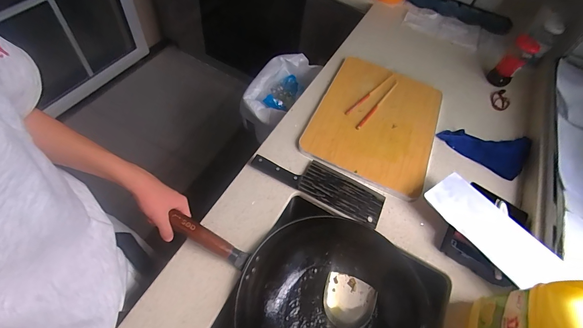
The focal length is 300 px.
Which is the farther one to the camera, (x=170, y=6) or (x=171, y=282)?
(x=170, y=6)

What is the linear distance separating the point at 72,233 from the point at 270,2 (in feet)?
4.331

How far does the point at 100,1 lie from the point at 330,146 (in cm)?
154.7

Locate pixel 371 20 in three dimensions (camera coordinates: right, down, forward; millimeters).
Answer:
(299, -535, 1113)

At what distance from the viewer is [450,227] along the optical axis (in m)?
0.590

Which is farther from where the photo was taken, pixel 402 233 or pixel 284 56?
pixel 284 56

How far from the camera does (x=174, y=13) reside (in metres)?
1.703

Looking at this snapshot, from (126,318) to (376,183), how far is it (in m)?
0.530

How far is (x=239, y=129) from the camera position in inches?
76.66

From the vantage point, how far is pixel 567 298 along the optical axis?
1.290 feet

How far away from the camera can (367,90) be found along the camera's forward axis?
2.718ft

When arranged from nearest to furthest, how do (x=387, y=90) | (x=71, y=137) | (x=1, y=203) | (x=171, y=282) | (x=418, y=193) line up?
(x=1, y=203) < (x=71, y=137) < (x=171, y=282) < (x=418, y=193) < (x=387, y=90)

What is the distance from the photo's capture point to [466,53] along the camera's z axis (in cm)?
100.6

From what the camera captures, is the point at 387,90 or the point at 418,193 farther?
the point at 387,90

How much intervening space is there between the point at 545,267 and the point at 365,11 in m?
1.009

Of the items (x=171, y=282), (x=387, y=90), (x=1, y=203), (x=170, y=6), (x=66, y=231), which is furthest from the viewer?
(x=170, y=6)

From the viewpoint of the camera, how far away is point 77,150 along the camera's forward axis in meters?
0.417

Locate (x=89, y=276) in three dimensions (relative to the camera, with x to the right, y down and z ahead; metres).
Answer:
(-0.247, 0.138, 0.365)

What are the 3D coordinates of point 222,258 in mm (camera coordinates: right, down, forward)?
(-125, 171, 542)

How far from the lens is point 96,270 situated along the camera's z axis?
38.2 cm

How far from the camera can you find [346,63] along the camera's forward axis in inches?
35.30

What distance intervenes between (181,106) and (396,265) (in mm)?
1726

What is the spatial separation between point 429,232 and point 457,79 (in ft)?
2.063
